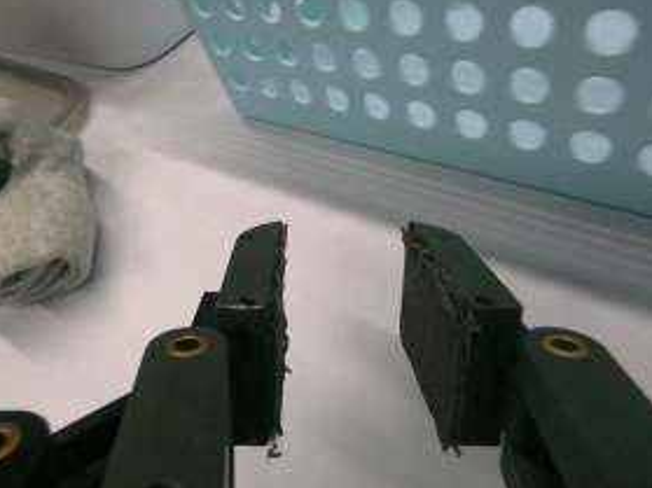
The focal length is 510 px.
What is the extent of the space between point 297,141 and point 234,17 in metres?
0.049

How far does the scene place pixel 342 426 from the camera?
0.120 meters

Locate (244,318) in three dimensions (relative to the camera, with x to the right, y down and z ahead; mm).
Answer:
(-11, 10, 70)

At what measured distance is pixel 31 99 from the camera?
262 millimetres

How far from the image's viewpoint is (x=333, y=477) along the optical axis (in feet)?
0.372

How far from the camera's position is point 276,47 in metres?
0.158

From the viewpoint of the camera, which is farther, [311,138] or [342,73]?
[311,138]

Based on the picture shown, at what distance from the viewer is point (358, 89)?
6.02 inches

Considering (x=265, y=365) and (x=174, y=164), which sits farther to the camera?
(x=174, y=164)

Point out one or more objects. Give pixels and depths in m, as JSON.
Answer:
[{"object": "basket", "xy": [555, 80], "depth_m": 0.115}]

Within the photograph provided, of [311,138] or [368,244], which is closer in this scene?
[368,244]

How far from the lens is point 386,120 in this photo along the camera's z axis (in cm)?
15.7

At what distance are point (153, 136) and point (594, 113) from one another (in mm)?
169

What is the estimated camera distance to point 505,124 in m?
0.133

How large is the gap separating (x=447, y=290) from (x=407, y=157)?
9.6cm

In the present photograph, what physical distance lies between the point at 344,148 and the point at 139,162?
3.48 inches

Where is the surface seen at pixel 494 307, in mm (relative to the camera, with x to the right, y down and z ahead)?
(23, 9, 71)

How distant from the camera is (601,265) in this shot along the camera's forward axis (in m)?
0.130
